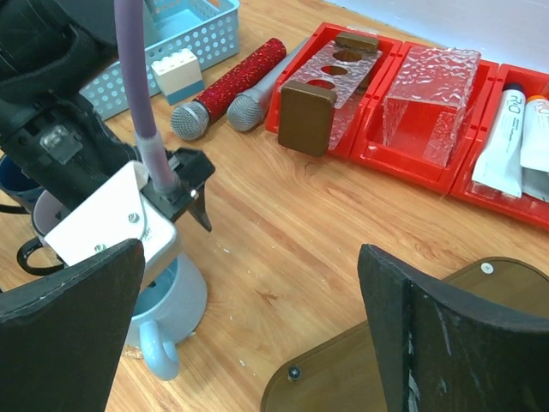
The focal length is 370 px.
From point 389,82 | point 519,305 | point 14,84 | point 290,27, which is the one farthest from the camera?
point 290,27

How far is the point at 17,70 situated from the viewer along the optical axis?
0.182 m

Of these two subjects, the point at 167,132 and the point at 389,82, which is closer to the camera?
the point at 389,82

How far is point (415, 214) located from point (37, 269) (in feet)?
1.378

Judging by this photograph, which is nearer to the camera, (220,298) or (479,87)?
(220,298)

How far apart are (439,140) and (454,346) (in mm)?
470

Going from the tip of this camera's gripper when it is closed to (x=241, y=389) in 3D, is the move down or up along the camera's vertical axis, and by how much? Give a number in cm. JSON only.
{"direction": "down", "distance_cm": 15.6}

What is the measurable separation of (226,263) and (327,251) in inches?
4.56

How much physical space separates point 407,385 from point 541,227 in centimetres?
39.1

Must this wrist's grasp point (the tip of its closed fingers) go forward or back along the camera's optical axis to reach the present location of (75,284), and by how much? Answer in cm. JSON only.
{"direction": "back", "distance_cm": 5.4}

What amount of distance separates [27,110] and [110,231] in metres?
0.090

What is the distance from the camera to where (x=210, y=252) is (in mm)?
428

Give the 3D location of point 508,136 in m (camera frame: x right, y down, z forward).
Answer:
(0.253, -0.076, 0.402)

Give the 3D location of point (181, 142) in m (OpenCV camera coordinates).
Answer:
(-0.135, -0.092, 0.526)

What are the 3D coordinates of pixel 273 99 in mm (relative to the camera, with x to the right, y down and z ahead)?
(-2, -139, 477)

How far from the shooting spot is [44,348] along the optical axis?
0.081 metres

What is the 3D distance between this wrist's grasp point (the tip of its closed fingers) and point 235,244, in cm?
28.7

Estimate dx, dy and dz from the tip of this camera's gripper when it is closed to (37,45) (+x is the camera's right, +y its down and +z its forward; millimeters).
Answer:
(-105, -95, 24)

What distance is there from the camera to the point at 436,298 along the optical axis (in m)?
0.087

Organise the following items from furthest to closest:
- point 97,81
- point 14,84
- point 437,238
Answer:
point 97,81, point 437,238, point 14,84

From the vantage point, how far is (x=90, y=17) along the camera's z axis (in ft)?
0.547

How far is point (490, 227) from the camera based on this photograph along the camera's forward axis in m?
0.425

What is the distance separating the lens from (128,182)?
0.184 metres

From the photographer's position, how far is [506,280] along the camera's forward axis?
363 millimetres

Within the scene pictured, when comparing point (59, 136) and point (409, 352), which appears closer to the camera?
point (409, 352)

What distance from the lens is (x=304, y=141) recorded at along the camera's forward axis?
430mm

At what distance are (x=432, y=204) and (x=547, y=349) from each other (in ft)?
1.395
